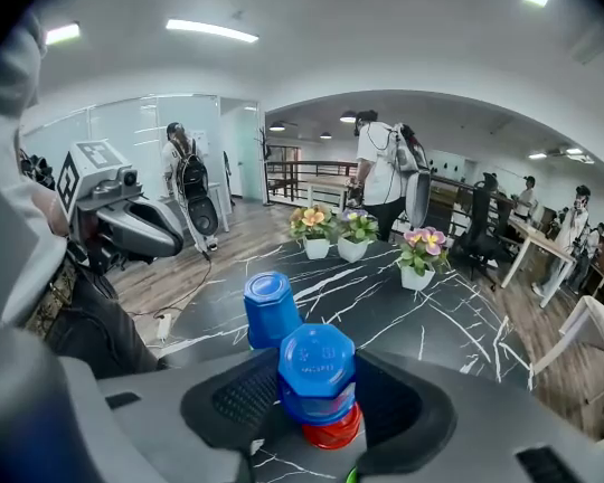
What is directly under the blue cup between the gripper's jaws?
A red cup
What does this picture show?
A gripper is around stacked plastic cups on a dark marble-patterned table with another cup and three potted flowers, while several people stand in the large room behind.
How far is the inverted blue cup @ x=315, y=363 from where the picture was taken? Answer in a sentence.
Seen from the camera, the inverted blue cup @ x=315, y=363 lies at a depth of 9.0 cm.
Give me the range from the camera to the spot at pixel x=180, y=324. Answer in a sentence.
From the viewpoint of this photo, the spot at pixel x=180, y=324 is 28.8 cm away.
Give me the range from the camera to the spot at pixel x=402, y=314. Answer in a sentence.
The distance from the camera to the spot at pixel x=402, y=314 comes out to 29.1 cm.
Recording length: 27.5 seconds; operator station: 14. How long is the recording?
The recording is 27.5 seconds long.
